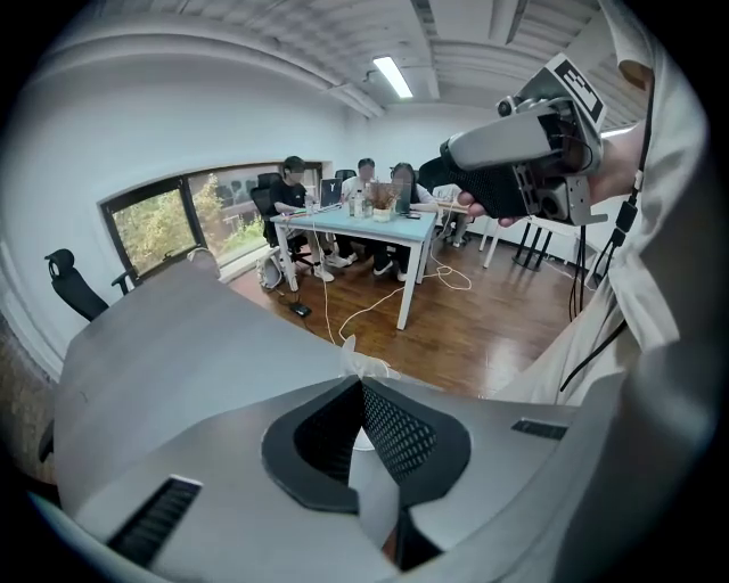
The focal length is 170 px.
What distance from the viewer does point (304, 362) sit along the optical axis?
0.279 m

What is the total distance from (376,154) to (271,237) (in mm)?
3206

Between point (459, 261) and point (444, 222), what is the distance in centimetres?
106.2

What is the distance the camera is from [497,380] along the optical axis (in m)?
0.898

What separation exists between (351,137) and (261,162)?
2.478 metres

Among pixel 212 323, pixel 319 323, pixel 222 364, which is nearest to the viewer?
pixel 222 364

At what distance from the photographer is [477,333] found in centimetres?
124.3

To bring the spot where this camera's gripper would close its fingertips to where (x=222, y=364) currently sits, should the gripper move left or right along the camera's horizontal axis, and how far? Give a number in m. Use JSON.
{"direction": "left", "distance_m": 0.268}

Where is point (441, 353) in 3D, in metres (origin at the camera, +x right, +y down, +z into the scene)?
(0.576, 0.462, 1.112)

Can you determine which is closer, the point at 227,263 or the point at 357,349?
the point at 357,349

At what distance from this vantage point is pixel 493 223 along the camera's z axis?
116.38 inches

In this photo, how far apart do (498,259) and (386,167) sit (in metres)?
2.950

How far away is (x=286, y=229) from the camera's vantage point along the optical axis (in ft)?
4.877

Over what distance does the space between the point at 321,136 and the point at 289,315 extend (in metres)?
3.276

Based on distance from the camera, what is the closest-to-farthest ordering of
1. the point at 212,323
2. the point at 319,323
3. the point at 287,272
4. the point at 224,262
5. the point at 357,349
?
the point at 212,323, the point at 357,349, the point at 319,323, the point at 287,272, the point at 224,262

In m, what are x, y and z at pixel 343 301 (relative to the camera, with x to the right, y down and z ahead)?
(-0.156, 0.114, 1.559)

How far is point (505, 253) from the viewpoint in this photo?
268.0cm

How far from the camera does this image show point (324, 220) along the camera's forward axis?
109.0 cm

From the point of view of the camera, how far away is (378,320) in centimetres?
137.4

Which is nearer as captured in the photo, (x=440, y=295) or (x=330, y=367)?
(x=330, y=367)

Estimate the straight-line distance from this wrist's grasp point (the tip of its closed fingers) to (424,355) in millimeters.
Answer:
1159

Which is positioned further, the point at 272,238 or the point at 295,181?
the point at 272,238

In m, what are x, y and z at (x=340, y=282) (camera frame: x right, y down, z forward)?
(-0.216, -0.062, 1.798)

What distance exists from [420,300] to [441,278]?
0.540m

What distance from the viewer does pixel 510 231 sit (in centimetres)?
298.0

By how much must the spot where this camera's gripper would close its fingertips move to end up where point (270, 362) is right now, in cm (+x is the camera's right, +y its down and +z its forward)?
(-16.9, 7.9, 16.4)

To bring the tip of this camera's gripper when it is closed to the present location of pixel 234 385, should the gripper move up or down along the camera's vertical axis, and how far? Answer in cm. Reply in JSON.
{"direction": "down", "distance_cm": 11.1}
